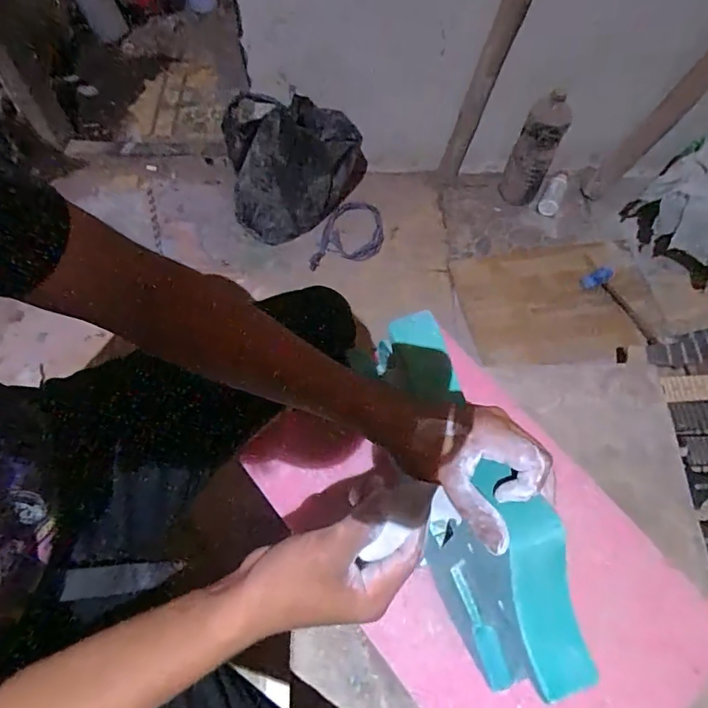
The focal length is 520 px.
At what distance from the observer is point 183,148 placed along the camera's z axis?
1.369 m

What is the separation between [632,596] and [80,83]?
1693 mm

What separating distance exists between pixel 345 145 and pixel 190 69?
70.6 centimetres

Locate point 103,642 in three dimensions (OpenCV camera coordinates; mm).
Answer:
(-165, 190, 342)

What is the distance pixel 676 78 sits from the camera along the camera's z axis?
3.874ft

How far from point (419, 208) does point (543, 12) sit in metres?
0.480

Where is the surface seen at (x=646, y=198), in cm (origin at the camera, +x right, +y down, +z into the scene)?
(67.3, -35.8, 119.4)

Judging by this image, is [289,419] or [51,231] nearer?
[51,231]

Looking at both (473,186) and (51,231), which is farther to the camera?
(473,186)

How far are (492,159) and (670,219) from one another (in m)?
0.438

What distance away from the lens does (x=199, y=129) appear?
1374 mm

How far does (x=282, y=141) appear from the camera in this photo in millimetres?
1051

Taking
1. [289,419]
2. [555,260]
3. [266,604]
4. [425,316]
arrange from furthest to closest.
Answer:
[555,260]
[289,419]
[425,316]
[266,604]

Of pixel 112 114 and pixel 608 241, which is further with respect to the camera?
pixel 112 114

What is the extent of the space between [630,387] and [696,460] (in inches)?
18.10

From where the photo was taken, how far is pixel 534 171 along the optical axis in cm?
130.2

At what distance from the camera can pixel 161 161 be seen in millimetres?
1357

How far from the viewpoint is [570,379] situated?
0.726 meters

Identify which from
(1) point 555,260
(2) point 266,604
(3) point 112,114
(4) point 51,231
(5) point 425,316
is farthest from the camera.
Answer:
(3) point 112,114

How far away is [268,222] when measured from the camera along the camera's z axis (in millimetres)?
1251

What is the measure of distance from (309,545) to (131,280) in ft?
0.792

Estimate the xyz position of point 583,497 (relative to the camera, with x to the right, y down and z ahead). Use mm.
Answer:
(287, 179, 649)

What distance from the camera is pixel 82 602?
0.423 meters
